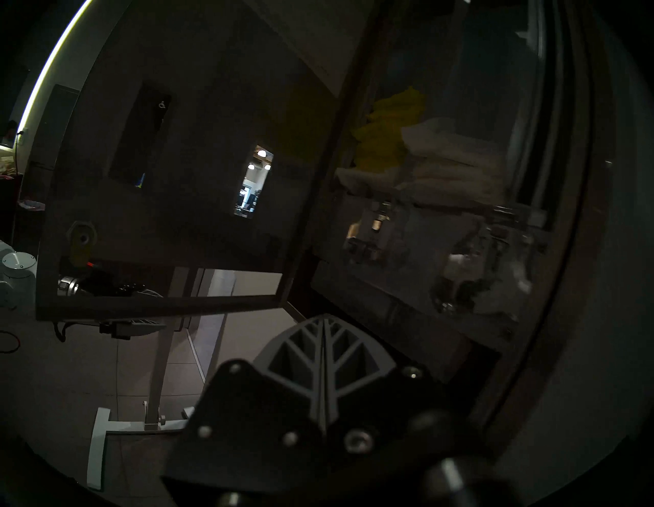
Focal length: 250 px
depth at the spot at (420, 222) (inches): 9.9
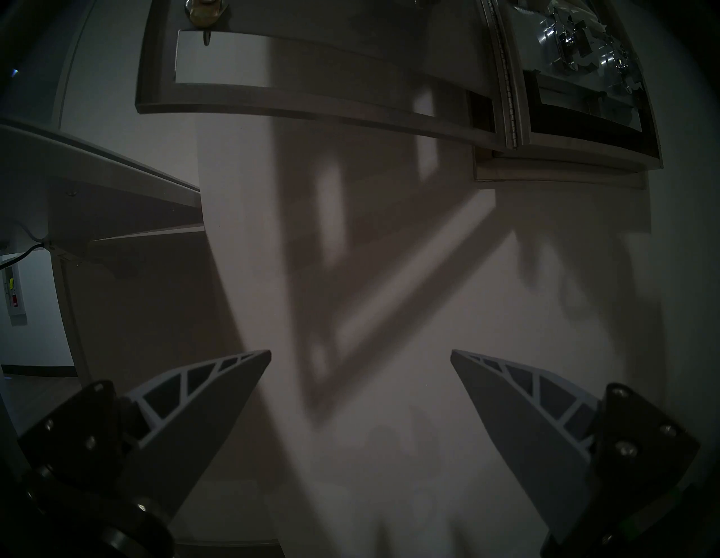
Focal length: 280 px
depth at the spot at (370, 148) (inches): 10.5
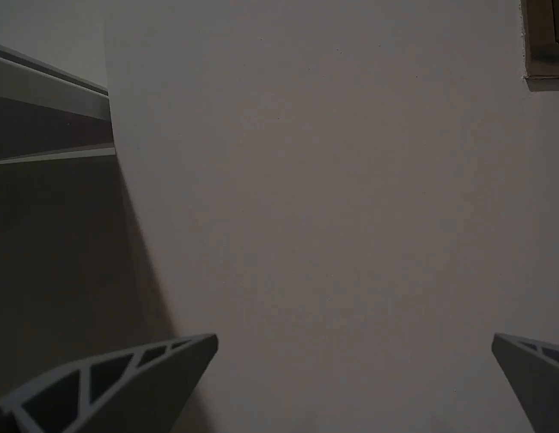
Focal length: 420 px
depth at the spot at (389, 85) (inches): 10.6
